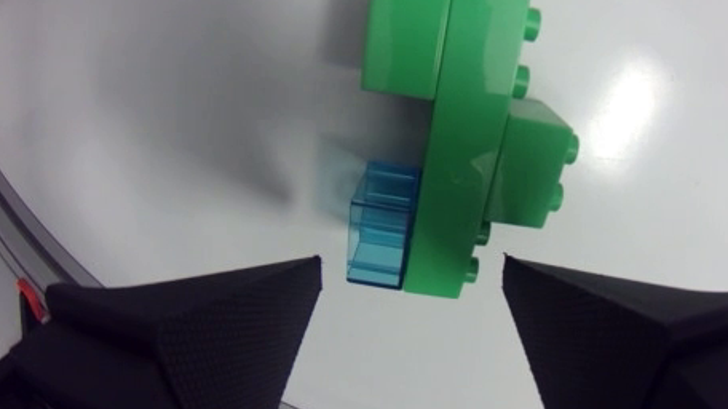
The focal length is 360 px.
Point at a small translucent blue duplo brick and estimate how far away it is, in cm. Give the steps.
Pixel: (383, 206)
Endpoints: (371, 285), (389, 165)
Apparent size = √((389 − 371)² + (285 − 165)²) = 121 px
True size ≈ 3.8 cm
Distance = focal length × true size ÷ apparent size = 360 × 3.8 ÷ 121 = 11.3 cm
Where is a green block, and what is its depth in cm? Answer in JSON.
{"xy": [538, 139], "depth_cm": 9.0}
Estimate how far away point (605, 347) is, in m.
0.061
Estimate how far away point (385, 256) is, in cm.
10.8
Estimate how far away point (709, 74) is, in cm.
10.6
